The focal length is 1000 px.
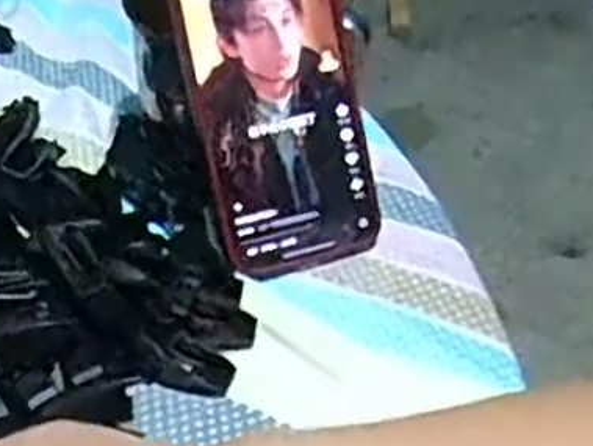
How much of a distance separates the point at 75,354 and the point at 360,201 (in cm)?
15.2

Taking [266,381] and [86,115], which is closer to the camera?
[266,381]

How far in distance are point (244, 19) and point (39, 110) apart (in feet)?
0.568

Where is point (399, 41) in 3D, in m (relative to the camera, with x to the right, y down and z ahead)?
(0.236, -0.416, 2.295)

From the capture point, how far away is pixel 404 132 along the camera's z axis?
2338 millimetres

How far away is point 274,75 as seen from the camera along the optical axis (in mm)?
452

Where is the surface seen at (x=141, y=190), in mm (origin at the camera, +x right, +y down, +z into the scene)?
(-78, -17, 497)

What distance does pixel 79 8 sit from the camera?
2.096 ft

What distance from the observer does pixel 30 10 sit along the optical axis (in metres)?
0.648

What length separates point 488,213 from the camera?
5.854 feet

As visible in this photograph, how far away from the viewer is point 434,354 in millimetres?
424

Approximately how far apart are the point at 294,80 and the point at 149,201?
0.098 metres

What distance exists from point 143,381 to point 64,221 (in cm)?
8.9

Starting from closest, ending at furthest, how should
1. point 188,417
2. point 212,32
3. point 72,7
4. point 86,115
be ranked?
point 188,417
point 212,32
point 86,115
point 72,7

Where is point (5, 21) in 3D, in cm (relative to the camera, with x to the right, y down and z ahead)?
(-19.0, -13.2, 64.0)

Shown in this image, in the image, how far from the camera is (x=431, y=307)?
445 mm

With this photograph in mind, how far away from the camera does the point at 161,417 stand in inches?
15.82

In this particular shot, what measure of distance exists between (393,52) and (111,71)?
1772 mm

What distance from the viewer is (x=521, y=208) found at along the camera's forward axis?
1.762m

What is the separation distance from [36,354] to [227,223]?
0.349ft

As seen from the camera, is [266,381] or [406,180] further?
[406,180]

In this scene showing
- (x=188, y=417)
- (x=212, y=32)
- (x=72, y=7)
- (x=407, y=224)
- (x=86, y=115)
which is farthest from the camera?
(x=72, y=7)
